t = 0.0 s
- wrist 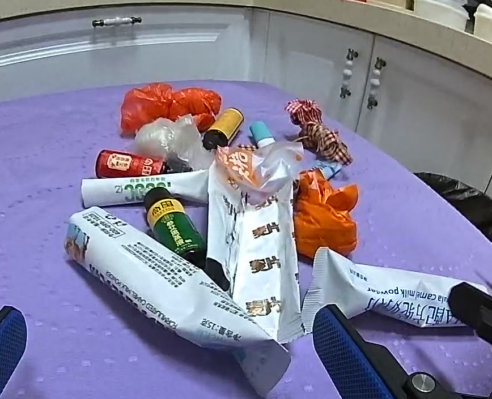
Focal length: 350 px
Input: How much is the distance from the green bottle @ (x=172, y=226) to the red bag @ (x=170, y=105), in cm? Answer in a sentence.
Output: Between the green bottle @ (x=172, y=226) and the red bag @ (x=170, y=105), the distance is 17 cm.
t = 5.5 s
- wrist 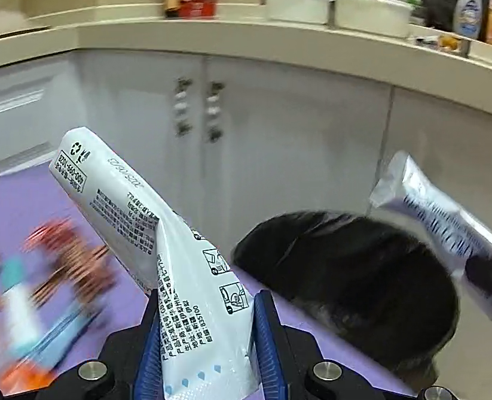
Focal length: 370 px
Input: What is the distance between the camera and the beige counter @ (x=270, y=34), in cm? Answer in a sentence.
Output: In this image, the depth of the beige counter @ (x=270, y=34) is roughly 54 cm.
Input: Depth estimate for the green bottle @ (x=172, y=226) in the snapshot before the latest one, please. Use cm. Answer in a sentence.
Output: Along the camera's viewing axis, the green bottle @ (x=172, y=226) in the snapshot before the latest one is 19 cm out.
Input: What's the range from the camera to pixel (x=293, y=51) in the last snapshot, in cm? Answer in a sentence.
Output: The distance from the camera to pixel (x=293, y=51) in the last snapshot comes out to 53 cm.
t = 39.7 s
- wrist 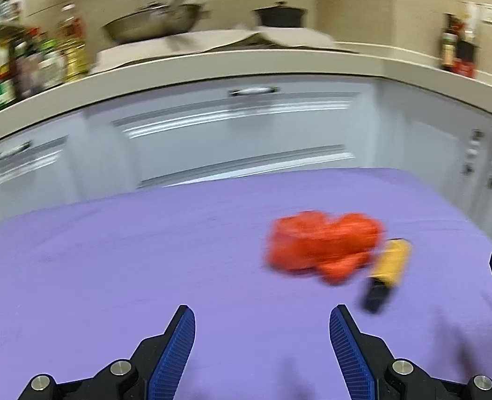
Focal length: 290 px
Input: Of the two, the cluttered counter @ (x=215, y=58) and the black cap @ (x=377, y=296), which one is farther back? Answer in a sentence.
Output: For the cluttered counter @ (x=215, y=58) versus the black cap @ (x=377, y=296), the deeper object is the cluttered counter.
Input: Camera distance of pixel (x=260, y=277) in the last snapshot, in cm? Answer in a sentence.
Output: Pixel (x=260, y=277) in the last snapshot appears at a camera distance of 24 cm.
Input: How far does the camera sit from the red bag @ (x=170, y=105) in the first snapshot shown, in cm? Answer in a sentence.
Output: Relative to the camera, the red bag @ (x=170, y=105) in the first snapshot shown sits at a depth of 32 cm.
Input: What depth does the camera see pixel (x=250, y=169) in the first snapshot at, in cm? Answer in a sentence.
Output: Pixel (x=250, y=169) in the first snapshot lies at roughly 25 cm from the camera.
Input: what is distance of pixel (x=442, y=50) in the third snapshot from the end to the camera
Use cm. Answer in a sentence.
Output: Pixel (x=442, y=50) in the third snapshot from the end sits 55 cm from the camera.
